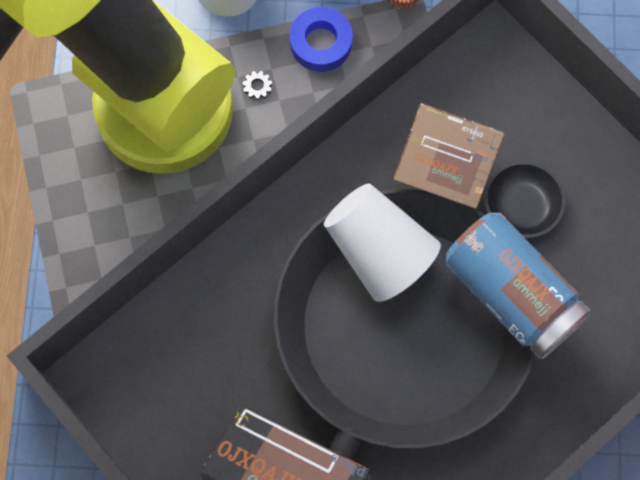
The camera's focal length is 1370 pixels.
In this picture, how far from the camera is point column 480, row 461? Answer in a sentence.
The distance between the camera and point column 480, row 461 comes out to 1.24 m.
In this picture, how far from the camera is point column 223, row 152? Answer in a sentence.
The distance between the camera and point column 223, row 152 comes out to 1.33 m.
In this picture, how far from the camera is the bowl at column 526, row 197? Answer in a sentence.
The distance between the camera and the bowl at column 526, row 197 comes out to 1.31 m.
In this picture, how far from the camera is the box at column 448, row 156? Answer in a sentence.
The distance between the camera and the box at column 448, row 156 comes out to 1.24 m.
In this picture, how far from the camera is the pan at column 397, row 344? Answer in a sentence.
The distance between the camera and the pan at column 397, row 344 comes out to 1.27 m.
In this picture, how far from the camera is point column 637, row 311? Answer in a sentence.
The distance between the camera and point column 637, row 311 comes out to 1.28 m.
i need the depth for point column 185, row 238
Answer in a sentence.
From the viewpoint of this photo, point column 185, row 238 is 1.26 m away.
